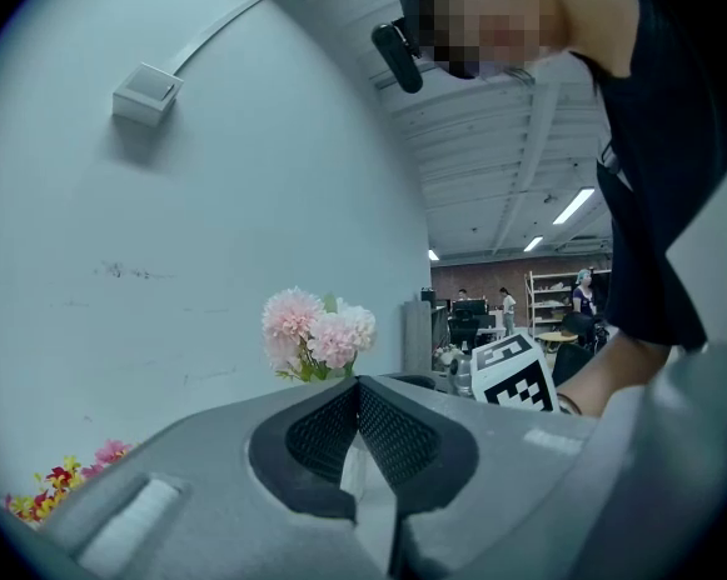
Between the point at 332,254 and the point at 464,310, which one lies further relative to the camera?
the point at 464,310

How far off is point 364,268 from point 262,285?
38.0 centimetres

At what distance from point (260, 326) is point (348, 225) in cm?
40.3

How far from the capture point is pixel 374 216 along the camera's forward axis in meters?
0.74

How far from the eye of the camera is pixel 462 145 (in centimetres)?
156.2

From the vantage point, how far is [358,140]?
0.67 metres

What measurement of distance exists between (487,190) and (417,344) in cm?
267.3

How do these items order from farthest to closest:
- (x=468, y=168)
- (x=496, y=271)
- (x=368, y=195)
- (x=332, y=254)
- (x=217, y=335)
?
(x=496, y=271)
(x=468, y=168)
(x=368, y=195)
(x=332, y=254)
(x=217, y=335)

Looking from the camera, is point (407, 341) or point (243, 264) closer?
point (243, 264)

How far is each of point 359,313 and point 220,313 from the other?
0.25m

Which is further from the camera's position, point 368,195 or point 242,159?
point 368,195

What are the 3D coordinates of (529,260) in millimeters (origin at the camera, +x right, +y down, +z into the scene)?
(3648, -631, 3330)

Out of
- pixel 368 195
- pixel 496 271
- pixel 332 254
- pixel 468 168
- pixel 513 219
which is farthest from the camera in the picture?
pixel 496 271

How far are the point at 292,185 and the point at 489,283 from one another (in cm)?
439.1

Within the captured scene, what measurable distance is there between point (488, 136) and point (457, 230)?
6.718 ft

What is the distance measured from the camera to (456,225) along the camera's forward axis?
320.0 cm

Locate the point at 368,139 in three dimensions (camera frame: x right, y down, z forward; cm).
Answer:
(2.5, -71.2, 74.6)

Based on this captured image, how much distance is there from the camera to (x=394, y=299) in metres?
0.87

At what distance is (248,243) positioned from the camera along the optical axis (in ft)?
1.02

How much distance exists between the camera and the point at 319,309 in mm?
177

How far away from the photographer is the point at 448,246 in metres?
3.81

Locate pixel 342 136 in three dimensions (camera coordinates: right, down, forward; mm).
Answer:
(-77, -558, 570)

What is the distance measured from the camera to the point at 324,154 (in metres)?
0.49
